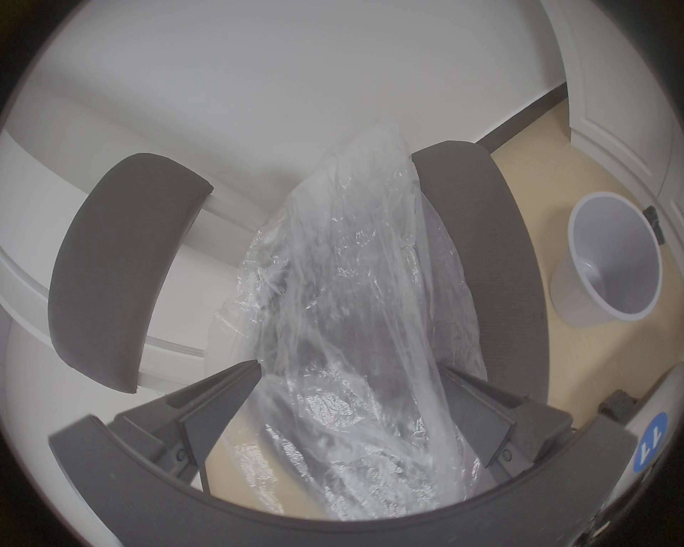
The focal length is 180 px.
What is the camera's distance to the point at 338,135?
1.429 feet

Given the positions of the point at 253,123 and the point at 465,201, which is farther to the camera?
the point at 253,123

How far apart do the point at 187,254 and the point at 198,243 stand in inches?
1.20

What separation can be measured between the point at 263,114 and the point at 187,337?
765mm

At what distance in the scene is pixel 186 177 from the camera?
243mm

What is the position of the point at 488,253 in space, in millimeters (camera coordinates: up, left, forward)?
(14, -101, 104)

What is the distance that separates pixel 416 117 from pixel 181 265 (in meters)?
0.716

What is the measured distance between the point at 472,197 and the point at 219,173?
592 mm

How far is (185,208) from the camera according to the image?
0.246 meters

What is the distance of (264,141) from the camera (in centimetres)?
40.4

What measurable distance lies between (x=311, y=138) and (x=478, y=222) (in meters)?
0.490

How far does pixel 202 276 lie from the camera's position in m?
0.343

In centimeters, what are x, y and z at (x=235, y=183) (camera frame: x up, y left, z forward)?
(26.9, 31.1, 46.7)

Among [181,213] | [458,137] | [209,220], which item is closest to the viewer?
[181,213]

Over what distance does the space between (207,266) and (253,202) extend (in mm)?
292

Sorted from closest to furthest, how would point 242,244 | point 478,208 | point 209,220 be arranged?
point 478,208
point 209,220
point 242,244

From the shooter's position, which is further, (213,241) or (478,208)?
(213,241)

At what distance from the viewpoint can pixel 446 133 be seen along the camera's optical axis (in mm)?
463

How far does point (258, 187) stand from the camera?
0.496 m

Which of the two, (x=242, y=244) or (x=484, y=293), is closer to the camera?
(x=484, y=293)

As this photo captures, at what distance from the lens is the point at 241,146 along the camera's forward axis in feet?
1.294

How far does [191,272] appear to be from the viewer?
1.063 feet

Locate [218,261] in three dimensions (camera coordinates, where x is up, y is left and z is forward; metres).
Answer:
(0.027, 0.246, 0.328)
